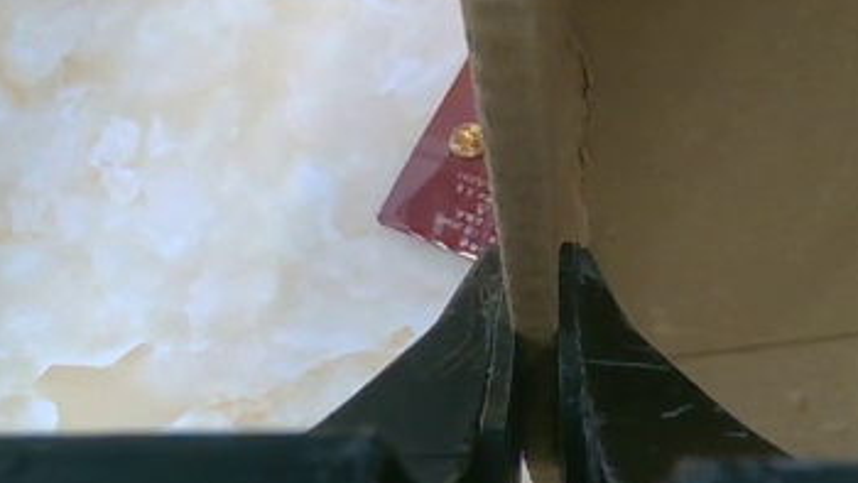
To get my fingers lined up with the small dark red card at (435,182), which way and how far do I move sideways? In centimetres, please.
left by 2.9 centimetres
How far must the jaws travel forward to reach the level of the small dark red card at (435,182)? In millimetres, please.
82 millimetres
